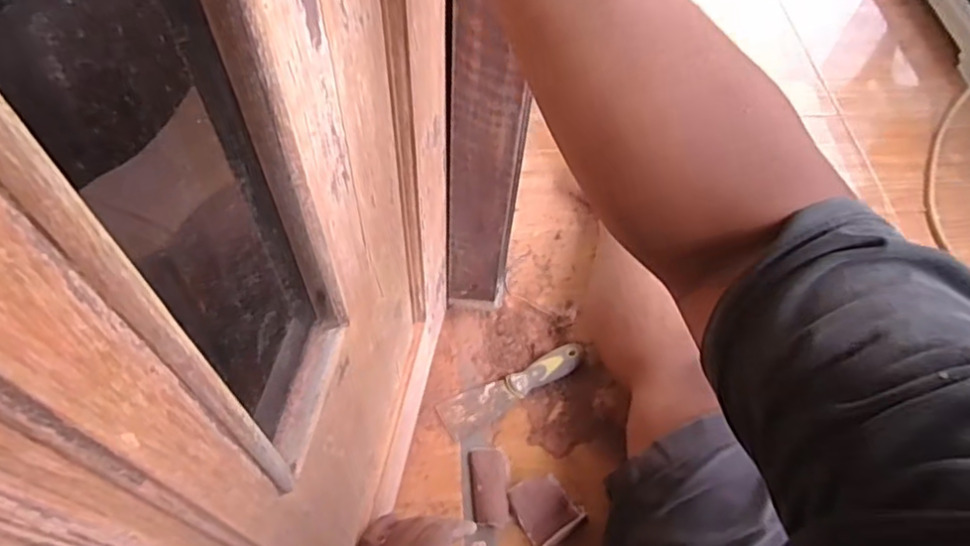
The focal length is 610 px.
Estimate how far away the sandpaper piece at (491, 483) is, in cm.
67.6
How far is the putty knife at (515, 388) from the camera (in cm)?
73.1
